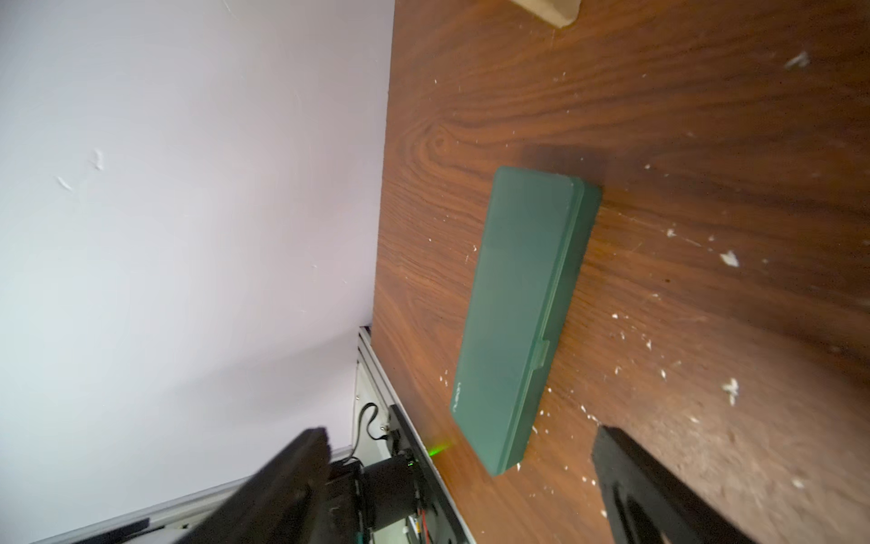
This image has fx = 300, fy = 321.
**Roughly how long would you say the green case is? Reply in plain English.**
19.3cm, roughly.

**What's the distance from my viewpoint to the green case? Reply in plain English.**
Approximately 17.4cm.

